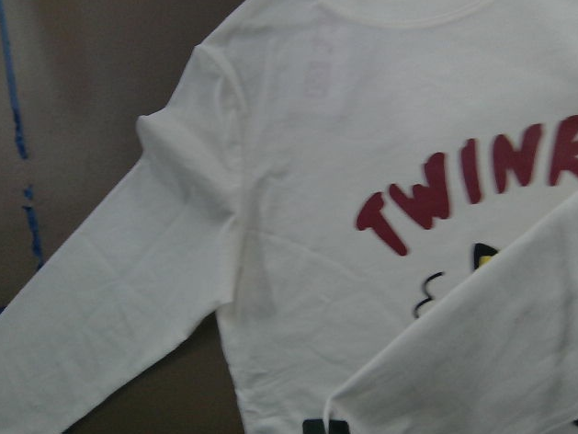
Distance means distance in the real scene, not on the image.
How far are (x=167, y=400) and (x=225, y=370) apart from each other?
0.202 feet

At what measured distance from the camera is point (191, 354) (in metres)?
0.360

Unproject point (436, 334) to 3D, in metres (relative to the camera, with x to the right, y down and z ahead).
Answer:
(0.070, 0.055, 0.200)

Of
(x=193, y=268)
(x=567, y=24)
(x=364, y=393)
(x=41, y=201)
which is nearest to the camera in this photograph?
(x=364, y=393)

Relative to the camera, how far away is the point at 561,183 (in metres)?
0.280

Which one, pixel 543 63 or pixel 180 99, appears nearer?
pixel 543 63

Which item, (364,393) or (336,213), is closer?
(364,393)

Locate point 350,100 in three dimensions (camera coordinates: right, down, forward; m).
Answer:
(0.048, -0.090, 0.330)

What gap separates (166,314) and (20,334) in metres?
0.166

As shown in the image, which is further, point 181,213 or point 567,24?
point 181,213

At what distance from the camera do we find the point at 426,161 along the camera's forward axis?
1.012 feet

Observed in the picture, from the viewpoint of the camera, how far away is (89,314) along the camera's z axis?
0.392m

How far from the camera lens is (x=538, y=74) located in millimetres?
290

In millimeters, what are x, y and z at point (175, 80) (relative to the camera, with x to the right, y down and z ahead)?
(-102, -122, 381)

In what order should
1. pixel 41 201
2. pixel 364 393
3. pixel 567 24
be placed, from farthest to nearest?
pixel 41 201 → pixel 567 24 → pixel 364 393

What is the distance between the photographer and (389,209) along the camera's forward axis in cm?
31.4

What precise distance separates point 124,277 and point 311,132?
0.692 ft

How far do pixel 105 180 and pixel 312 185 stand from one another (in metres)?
0.201

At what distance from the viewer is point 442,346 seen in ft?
0.660

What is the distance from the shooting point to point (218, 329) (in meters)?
0.355

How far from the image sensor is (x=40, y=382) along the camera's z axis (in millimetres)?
403

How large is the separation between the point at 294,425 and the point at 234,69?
294 mm

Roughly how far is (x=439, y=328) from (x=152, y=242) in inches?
10.34
